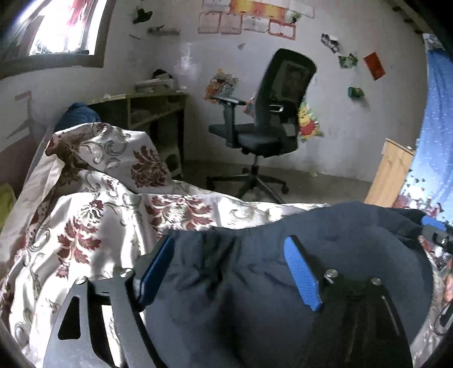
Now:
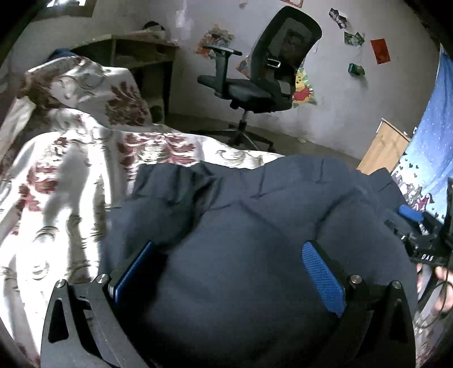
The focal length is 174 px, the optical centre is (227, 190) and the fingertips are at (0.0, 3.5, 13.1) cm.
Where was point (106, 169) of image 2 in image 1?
[140, 231]
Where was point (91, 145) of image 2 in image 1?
[123, 208]
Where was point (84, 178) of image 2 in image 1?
[122, 236]
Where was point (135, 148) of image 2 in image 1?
[161, 210]
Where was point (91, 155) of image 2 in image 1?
[124, 217]
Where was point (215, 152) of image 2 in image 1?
[228, 212]
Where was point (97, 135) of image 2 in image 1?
[129, 201]
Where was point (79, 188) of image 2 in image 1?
[119, 245]
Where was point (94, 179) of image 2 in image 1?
[130, 237]
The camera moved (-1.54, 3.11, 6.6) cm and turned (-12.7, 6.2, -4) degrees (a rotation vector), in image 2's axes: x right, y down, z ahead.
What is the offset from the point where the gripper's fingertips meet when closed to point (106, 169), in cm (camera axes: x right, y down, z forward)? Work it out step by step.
Match in image 1: (140, 231)
Lens distortion: too large to triangulate
Depth ≈ 21.7 cm
Right of the camera ≈ -18.4 cm
Down from the camera ≈ -3.3 cm
Offset = (right, down, depth) − fingertips = (-18.4, -3.3, 21.7) − (0.0, 3.5, 13.1) = (-18.4, -6.8, 8.6) cm
Between the fingers? no
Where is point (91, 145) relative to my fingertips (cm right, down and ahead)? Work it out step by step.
Match in image 1: (123, 208)
Lens distortion: too large to triangulate
Depth ≈ 21.4 cm
Right of the camera ≈ -22.6 cm
Down from the camera ≈ -7.5 cm
Offset = (right, down, depth) − fingertips = (-22.6, -7.5, 21.4) − (0.0, 3.5, 13.1) = (-22.6, -11.0, 8.3) cm
Between the fingers? no
